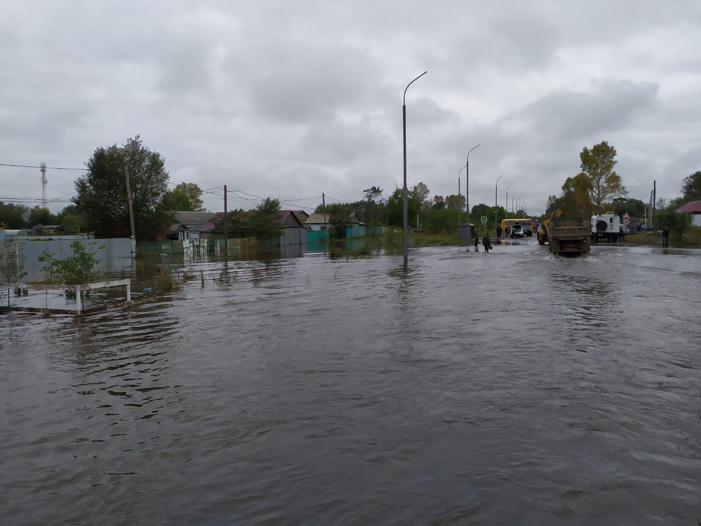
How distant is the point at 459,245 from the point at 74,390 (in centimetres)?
5121

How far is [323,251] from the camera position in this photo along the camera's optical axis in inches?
2003

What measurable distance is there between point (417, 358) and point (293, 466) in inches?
155

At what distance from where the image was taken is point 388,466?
4.54 m

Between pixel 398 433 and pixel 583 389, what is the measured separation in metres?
2.71

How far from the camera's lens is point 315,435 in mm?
5285

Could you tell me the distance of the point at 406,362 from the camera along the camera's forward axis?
315 inches

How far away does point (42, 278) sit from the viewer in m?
23.4

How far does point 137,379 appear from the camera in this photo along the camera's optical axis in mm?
7445

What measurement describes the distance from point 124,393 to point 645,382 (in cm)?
677

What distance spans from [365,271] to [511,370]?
727 inches

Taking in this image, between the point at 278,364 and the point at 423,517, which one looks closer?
the point at 423,517

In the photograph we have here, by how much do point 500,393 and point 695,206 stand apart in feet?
277

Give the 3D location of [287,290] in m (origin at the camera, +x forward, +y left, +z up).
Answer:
(18.30, 2.21, -0.95)

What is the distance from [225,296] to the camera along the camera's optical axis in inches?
663

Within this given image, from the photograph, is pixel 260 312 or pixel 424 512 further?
pixel 260 312

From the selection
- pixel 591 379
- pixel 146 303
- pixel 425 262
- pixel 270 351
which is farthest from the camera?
pixel 425 262

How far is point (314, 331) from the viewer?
417 inches

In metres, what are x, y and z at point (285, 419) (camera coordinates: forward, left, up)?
(5.72, 0.71, -1.71)

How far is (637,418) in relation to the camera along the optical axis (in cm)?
550

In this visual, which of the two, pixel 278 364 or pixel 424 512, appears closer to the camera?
pixel 424 512

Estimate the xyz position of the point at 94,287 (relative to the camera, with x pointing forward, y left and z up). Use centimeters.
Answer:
(1366, 669, -64)

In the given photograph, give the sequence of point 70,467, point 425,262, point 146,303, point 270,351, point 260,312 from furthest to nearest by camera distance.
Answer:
point 425,262 → point 146,303 → point 260,312 → point 270,351 → point 70,467
